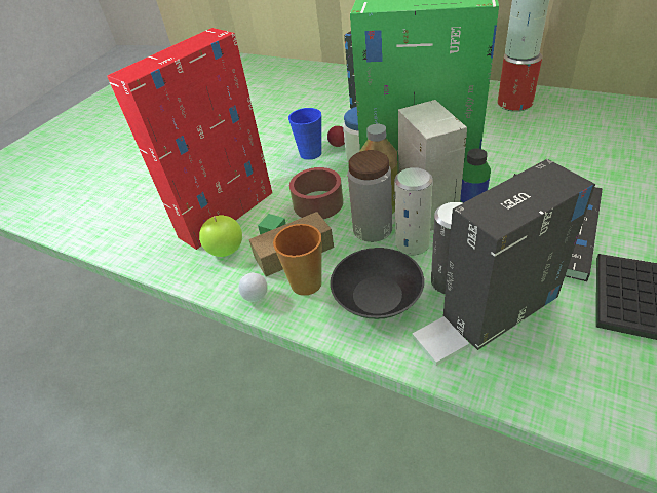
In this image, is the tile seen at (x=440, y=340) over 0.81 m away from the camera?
no
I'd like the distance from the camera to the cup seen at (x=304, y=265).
about 0.669 m
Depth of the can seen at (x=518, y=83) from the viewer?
about 0.989 m
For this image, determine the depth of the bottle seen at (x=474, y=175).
about 0.770 m
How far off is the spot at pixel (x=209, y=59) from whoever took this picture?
about 0.698 m
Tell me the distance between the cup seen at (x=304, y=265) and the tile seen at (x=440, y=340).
about 0.208 m
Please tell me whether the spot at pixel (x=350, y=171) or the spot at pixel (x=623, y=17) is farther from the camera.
the spot at pixel (x=623, y=17)
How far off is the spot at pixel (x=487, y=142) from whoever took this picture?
about 0.963 m
